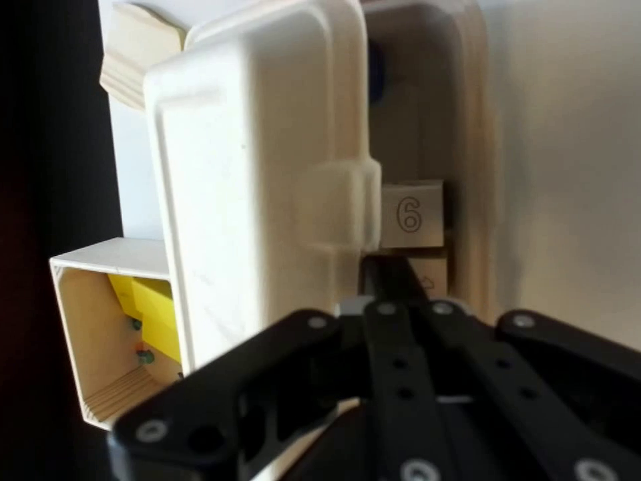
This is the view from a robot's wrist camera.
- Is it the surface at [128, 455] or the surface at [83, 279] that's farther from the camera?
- the surface at [83, 279]
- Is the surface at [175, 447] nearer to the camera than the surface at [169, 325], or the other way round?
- the surface at [175, 447]
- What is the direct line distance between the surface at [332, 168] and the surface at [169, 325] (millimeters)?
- approx. 248 mm
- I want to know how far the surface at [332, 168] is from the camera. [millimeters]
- approx. 174 mm
